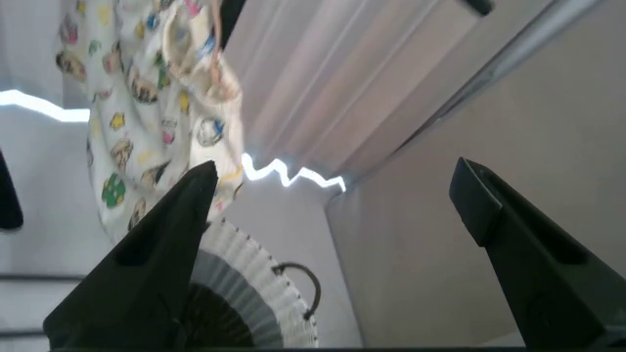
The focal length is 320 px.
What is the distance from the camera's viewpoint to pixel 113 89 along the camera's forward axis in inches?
15.76

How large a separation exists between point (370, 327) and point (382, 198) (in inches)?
22.09

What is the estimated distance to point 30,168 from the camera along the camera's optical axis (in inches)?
39.63

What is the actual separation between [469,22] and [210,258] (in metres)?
1.10

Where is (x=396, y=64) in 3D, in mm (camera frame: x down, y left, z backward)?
(-410, -315, -1161)

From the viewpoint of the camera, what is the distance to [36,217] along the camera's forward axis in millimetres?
943

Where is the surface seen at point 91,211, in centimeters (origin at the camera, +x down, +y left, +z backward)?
(11.9, 72.2, -103.2)

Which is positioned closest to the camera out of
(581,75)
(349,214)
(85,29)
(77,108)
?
(85,29)

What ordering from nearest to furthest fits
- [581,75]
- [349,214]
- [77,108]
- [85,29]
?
[85,29], [581,75], [77,108], [349,214]

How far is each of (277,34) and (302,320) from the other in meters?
0.89

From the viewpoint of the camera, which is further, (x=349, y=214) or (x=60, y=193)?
(x=349, y=214)

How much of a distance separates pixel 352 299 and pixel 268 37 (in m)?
1.16

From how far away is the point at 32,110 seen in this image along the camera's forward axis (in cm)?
110.2

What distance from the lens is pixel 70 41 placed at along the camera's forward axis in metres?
0.39

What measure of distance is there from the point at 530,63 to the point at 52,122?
167.1cm

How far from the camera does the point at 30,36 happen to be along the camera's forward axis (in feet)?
3.16

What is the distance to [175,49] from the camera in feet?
0.96

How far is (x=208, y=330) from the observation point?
930 mm

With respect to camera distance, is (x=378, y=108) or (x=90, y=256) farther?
(x=378, y=108)

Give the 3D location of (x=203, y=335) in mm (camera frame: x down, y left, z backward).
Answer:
(470, 313, -921)

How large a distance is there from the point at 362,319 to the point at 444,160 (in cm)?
76.8

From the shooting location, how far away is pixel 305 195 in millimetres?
1648
